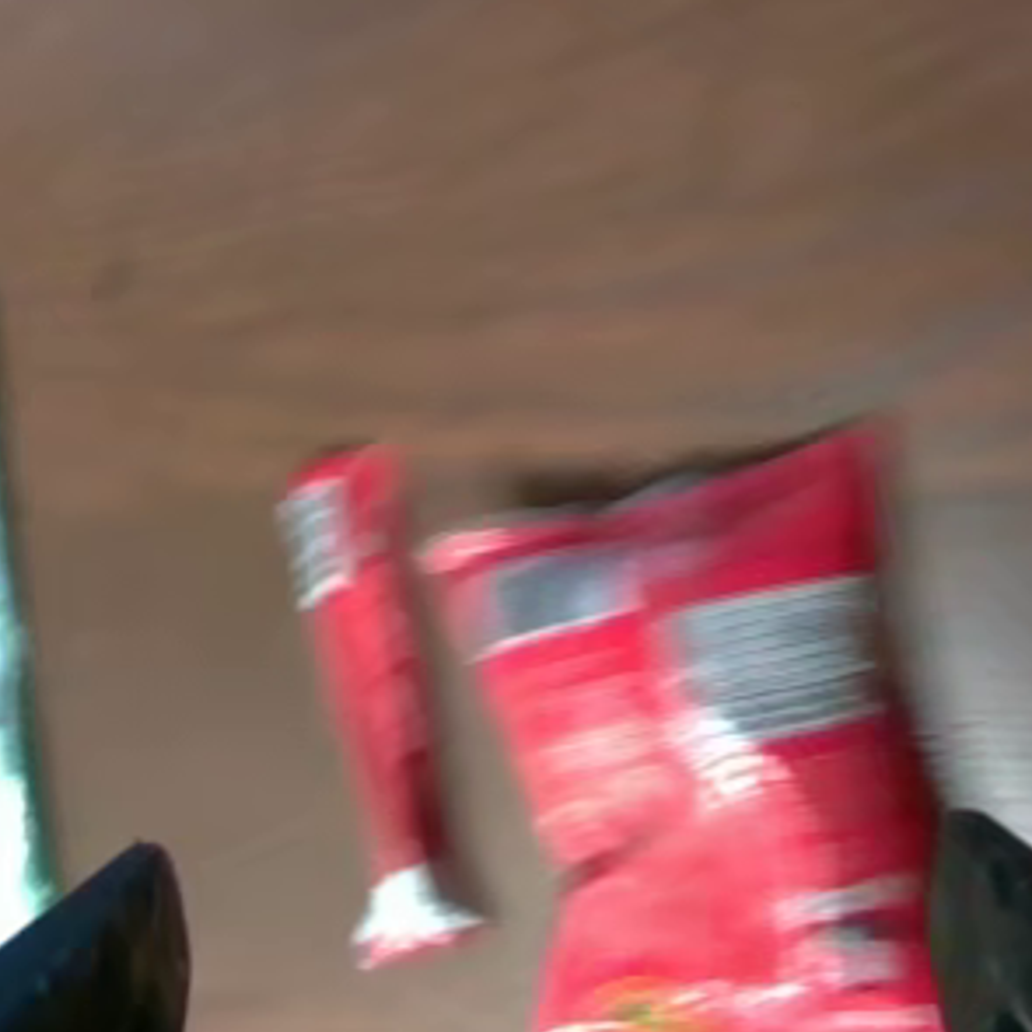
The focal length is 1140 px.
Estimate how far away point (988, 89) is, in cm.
23.1
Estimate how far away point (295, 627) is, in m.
0.368
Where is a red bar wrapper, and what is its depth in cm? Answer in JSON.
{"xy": [341, 509], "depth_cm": 33.7}
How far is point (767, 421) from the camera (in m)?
0.268
